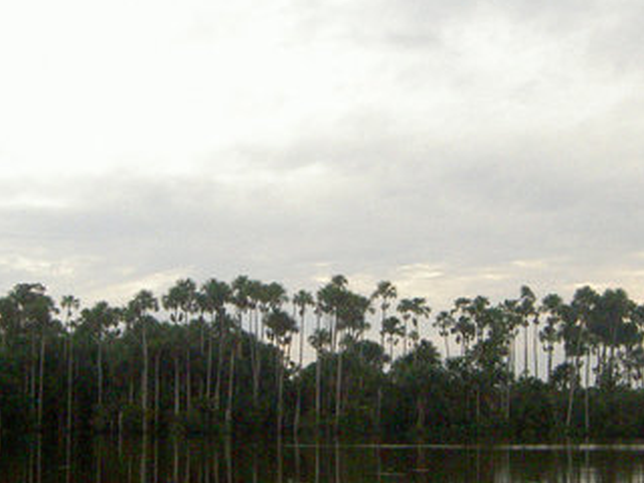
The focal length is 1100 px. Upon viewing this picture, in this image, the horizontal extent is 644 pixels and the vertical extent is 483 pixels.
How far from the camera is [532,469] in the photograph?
49319 millimetres

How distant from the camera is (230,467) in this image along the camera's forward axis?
5208cm

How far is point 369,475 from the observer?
146 ft

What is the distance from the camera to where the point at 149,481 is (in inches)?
1601

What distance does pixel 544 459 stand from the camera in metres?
61.0

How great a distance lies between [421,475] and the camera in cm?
4422

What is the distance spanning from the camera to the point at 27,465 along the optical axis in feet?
177

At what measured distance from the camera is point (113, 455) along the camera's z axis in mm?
67841
